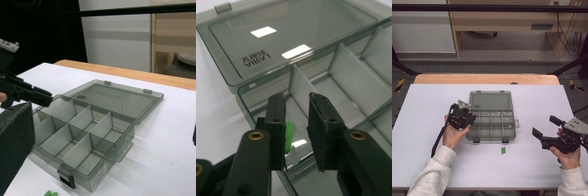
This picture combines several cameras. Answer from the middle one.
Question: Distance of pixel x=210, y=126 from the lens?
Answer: Pixel x=210, y=126 sits about 14.9 cm away.

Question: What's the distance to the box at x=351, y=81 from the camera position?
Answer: The camera is 16.6 cm from the box at x=351, y=81.

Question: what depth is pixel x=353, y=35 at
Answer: Its depth is about 17.2 cm.

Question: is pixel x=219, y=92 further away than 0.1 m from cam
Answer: yes

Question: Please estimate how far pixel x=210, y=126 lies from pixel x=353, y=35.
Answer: They're about 15.5 cm apart.

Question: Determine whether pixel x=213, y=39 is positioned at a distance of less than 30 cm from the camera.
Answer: yes

